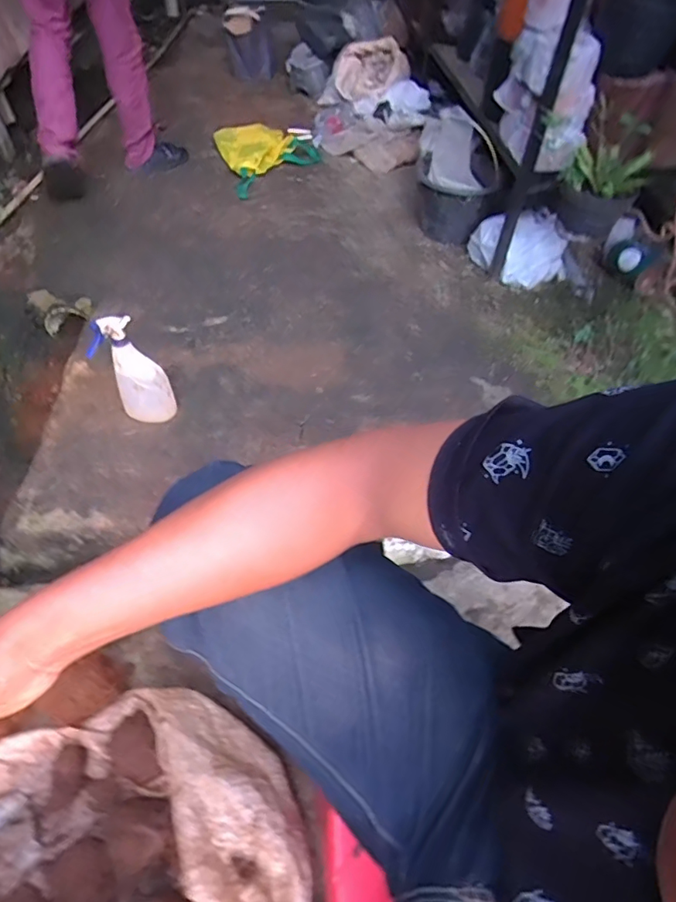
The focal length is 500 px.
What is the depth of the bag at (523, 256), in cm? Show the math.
Edges: (466, 245), (567, 245)
Actual span: about 31.8 cm
Span in pixels = 567 - 466 = 101 px
Depth = focal length * actual span / span in pixels = 500 * 31.8 / 101 = 157.4 cm
